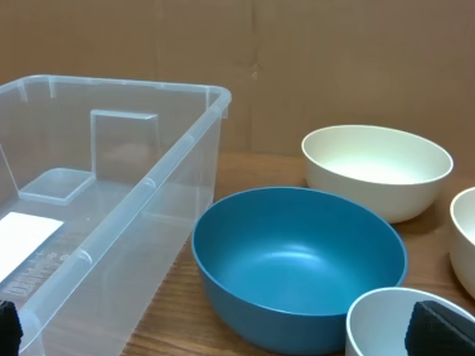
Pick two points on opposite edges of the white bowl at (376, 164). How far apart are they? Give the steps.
True size ≈ 16.3 cm
Edge pixels: (308, 135), (436, 193)
Apparent size = sqrt((436 - 308)^2 + (193 - 135)^2) = 141 px
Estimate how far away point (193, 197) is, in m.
0.388
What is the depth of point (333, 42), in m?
0.536
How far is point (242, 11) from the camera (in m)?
0.550
